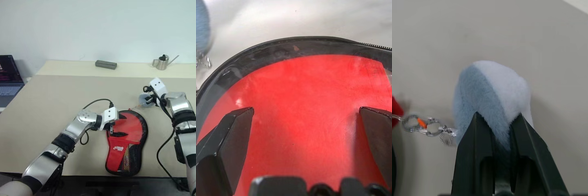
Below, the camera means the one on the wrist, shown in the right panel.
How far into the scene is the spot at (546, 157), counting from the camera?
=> about 62 mm
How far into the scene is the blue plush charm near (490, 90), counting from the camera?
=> about 76 mm
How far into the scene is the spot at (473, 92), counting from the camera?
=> about 85 mm
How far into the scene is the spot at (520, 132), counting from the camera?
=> about 67 mm
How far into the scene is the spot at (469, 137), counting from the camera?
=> about 65 mm
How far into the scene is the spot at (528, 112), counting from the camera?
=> about 88 mm
